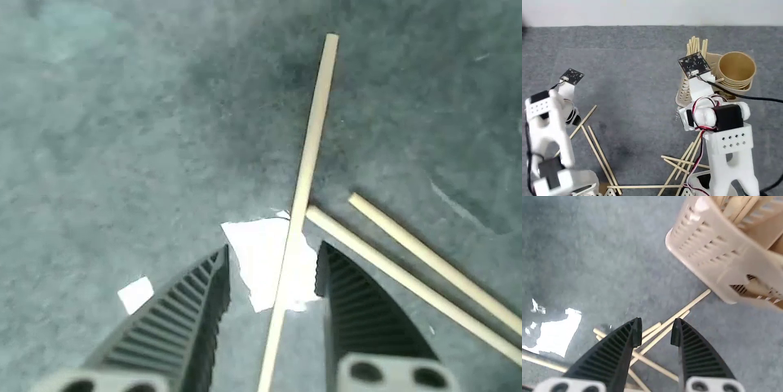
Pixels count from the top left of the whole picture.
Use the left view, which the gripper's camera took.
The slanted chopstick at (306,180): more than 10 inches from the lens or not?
no
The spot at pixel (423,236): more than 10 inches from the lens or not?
no
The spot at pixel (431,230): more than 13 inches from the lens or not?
no
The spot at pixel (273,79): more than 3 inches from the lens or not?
yes
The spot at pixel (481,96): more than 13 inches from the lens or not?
no
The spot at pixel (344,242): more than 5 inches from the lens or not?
yes
